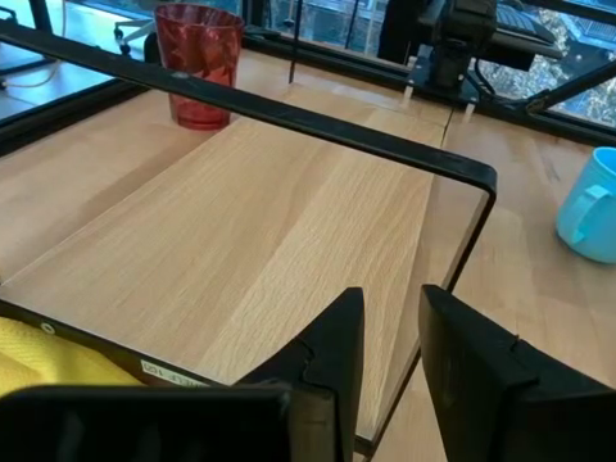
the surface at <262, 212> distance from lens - 30 cm
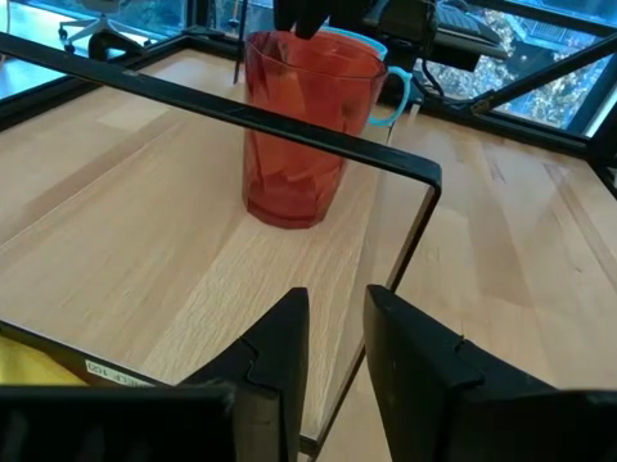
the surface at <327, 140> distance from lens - 10 cm
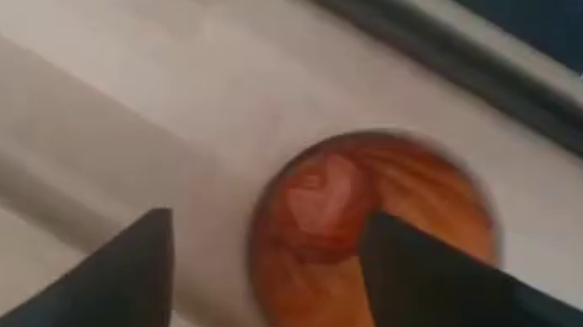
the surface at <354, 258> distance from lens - 30 cm
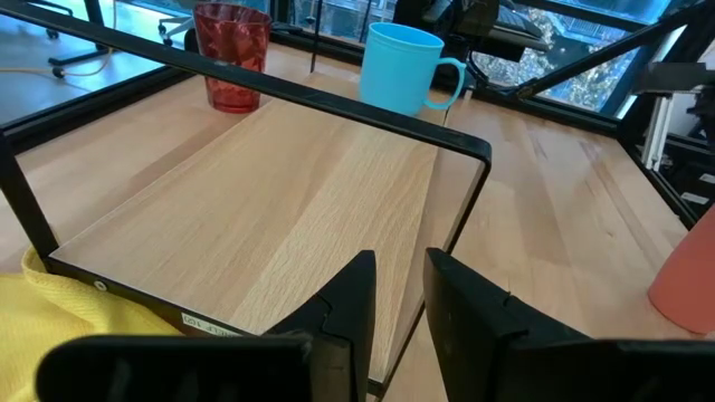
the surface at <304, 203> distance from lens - 28 cm
